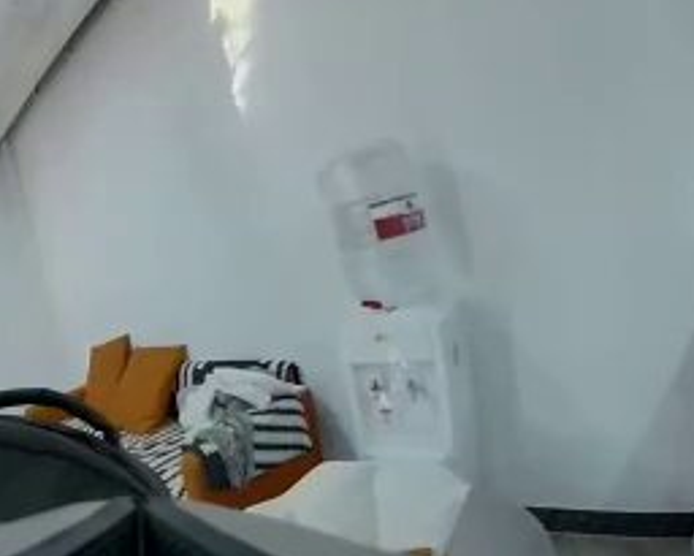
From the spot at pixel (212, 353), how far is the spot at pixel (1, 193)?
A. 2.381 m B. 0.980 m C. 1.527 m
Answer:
A.
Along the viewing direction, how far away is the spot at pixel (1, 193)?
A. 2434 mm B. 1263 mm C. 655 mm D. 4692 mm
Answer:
A.
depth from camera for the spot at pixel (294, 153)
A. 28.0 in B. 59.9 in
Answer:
B.
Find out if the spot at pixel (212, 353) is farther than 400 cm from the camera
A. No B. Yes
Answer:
A.
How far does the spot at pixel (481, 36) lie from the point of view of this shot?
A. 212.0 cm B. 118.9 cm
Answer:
B.
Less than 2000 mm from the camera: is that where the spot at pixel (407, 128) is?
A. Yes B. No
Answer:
A.
